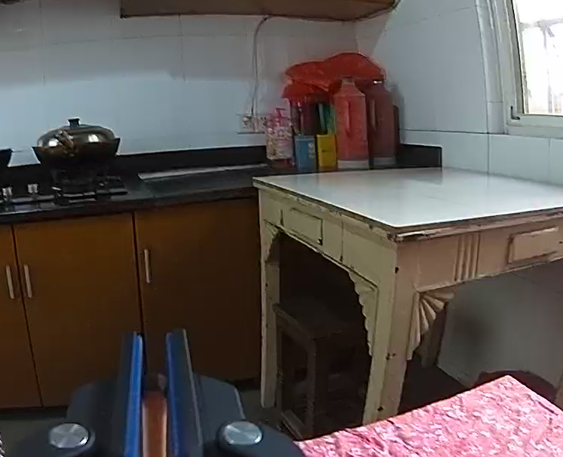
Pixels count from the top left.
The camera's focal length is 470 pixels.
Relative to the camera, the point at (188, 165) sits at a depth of 1929 millimetres.
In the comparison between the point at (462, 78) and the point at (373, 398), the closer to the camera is the point at (373, 398).
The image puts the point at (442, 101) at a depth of 1686 millimetres.
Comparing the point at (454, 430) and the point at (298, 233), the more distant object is the point at (298, 233).
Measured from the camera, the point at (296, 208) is 1158 millimetres away.
